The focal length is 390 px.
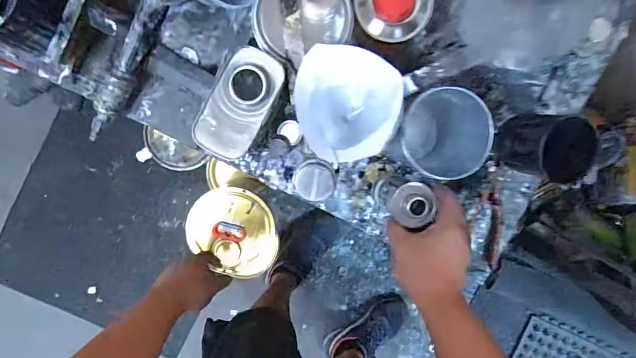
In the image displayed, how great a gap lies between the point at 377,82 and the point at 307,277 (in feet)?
2.634

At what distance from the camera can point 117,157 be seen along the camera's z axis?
3.524 ft

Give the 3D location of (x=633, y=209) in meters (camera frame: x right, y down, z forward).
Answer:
(0.737, 0.072, 0.900)

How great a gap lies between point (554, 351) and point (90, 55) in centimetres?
143.2

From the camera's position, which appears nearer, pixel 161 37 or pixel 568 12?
pixel 568 12

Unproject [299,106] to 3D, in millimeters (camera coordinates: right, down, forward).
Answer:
(-19, -76, 401)

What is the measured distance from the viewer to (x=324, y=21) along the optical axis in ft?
1.330

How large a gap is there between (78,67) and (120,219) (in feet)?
2.231

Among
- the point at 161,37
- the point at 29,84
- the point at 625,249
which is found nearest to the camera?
the point at 161,37

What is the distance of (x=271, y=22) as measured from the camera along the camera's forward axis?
1.335ft

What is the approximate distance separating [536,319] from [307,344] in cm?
72.7

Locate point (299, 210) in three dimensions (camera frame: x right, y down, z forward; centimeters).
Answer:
(-5.4, 9.2, 112.0)

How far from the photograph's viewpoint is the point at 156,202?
1088 millimetres

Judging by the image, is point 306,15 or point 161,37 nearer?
point 306,15

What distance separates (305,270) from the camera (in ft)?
3.651

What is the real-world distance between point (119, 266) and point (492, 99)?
41.41 inches

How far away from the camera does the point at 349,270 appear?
1160 millimetres

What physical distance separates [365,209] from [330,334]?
2.361ft

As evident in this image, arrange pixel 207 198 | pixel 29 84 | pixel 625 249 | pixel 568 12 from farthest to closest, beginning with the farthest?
pixel 29 84 > pixel 625 249 > pixel 207 198 > pixel 568 12

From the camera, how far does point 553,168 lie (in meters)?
0.458

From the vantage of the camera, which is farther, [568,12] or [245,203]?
[245,203]

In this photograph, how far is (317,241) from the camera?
1114mm

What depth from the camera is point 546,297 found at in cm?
120.3
